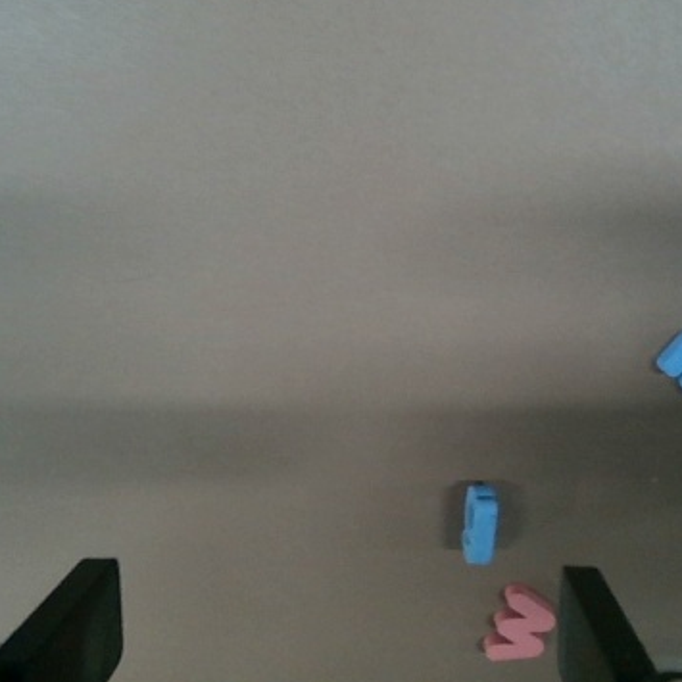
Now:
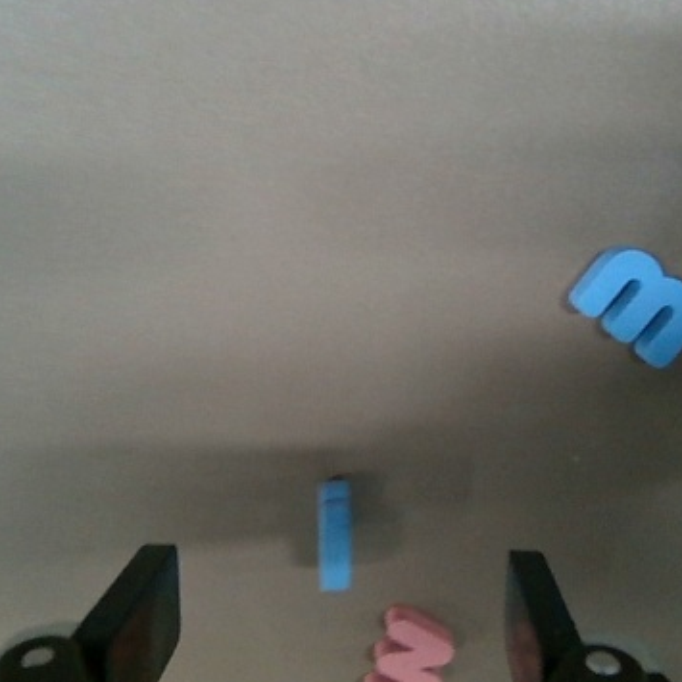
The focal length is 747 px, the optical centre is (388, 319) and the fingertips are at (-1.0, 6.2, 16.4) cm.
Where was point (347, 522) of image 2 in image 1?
[493, 513]
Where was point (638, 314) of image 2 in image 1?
out of view
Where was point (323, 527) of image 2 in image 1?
[471, 515]
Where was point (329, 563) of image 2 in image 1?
[478, 541]
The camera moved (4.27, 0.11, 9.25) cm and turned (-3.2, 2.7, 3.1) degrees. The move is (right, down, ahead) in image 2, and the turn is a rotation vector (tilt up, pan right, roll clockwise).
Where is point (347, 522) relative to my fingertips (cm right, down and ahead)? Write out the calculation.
Match in image 1: (493, 513)
Lens distortion: small
Corrected for the turn = (493, 513) rotated by (3.2, -2.7, -3.1) degrees = (465, 463)
Parallax in x = 465 - 347 = 118 px
Pixels from centre = 465 - 388 = 77 px
Depth = (focal length * move right - pixels from centre * move ahead) / parallax = (747 * 4.27 - 77 * 9.25) / 118 = (3189.69 - 712.25) / 118 = 2477.44 / 118 = 21.0 cm
Right of the camera = (x - centre x) * depth / focal length = (347 - 388) * 21.0 / 747 = -1.2 cm
Down from the camera = (y - centre y) * depth / focal length = (522 - 319) * 21.0 / 747 = 5.7 cm
From the fingertips = (right, down, depth) - fingertips = (-1.2, 5.7, 21.0) - (-1.0, 6.2, 16.4) = (-0.2, -0.5, 4.6) cm
Would closing now pinch that exact spot? no
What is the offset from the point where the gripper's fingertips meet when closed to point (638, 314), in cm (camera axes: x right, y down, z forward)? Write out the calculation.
Match in image 1: out of view, so can't triangulate
Estimated depth ~ 21.4 cm
Right of the camera = (x - centre x) * depth / focal length = (638 - 388) * 21.4 / 747 = 7.2 cm
Down from the camera = (y - centre y) * depth / focal length = (314 - 319) * 21.4 / 747 = -0.1 cm
From the fingertips = (right, down, depth) - fingertips = (7.2, -0.1, 21.4) - (-1.0, 6.2, 16.4) = (8.2, -6.3, 5.0) cm
Would closing now pinch that exact spot? no
